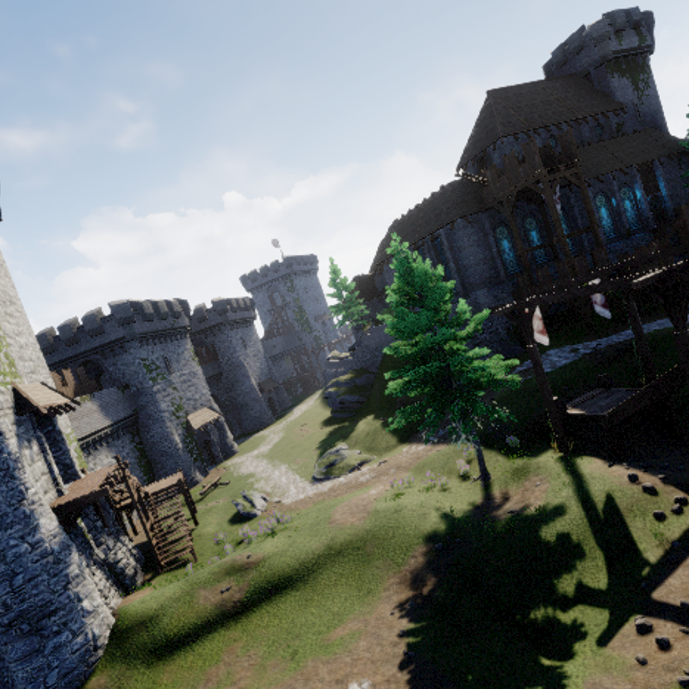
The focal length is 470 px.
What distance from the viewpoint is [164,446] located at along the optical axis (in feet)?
133

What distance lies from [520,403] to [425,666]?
16.4m

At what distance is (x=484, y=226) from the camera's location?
121ft

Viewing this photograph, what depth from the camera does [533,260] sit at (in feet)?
126

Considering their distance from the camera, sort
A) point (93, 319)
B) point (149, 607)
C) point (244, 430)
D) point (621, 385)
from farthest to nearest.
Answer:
point (244, 430), point (93, 319), point (621, 385), point (149, 607)

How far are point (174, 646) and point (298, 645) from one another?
16.2 ft

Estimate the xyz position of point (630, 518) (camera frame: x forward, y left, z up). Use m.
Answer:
(13.88, -8.53, -5.21)

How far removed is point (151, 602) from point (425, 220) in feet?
112

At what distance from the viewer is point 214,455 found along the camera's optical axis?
47.6 metres

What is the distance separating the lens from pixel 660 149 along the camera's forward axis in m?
44.0

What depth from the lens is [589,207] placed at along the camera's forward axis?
31.5m

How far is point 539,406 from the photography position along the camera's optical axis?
979 inches

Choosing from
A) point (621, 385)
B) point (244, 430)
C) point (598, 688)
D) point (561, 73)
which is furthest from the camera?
point (244, 430)

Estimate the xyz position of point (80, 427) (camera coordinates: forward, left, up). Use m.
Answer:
(30.88, 17.34, -5.48)

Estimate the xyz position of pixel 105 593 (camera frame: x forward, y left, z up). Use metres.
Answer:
(19.74, 10.16, -10.63)

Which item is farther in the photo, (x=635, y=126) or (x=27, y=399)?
(x=635, y=126)

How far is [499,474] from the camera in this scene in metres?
20.4

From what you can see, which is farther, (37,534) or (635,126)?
(635,126)

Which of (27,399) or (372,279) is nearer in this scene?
(27,399)

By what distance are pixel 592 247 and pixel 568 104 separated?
1534cm

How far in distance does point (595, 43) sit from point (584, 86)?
3.55 meters

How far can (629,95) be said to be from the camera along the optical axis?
47420 millimetres

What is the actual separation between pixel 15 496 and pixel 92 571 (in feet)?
19.8
